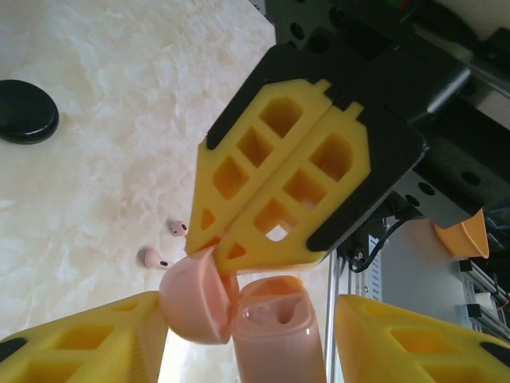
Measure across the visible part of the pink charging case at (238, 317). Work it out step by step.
Physical span ≈ 4.1 cm
Edges: (159, 288), (321, 349)
Apparent span = √((321 - 159)² + (349 - 288)²) = 173 px
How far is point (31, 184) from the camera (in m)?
0.232
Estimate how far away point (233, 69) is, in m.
0.433
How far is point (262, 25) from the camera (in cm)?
52.2
